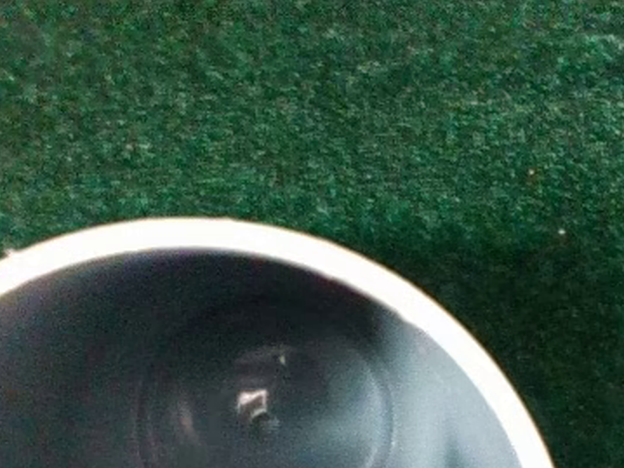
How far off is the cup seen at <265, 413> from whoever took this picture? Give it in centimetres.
Roughly 19.4 cm.

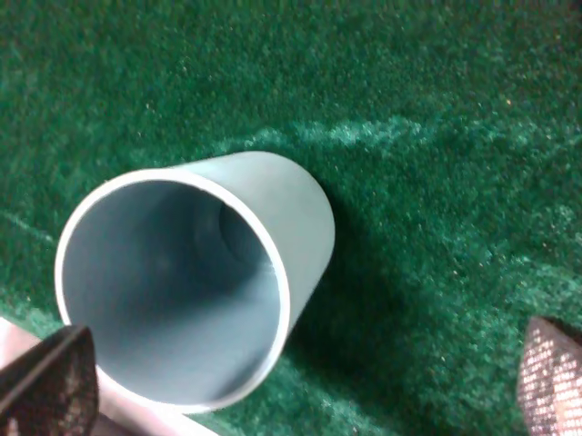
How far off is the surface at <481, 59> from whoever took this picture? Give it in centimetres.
Roughly 22.1 cm.

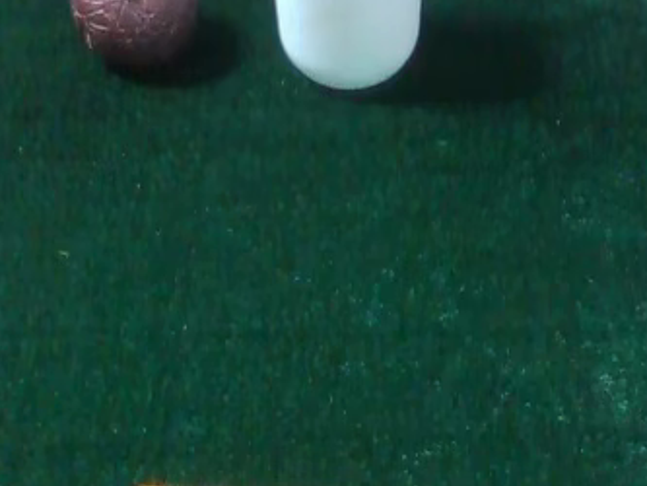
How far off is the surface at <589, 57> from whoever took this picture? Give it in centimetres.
Roughly 58.4 cm.

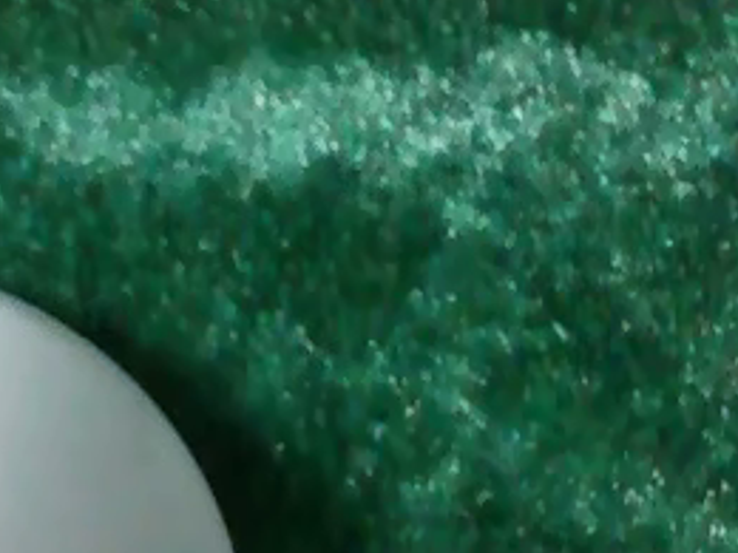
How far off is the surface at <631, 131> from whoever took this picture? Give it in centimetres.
Roughly 14.5 cm.

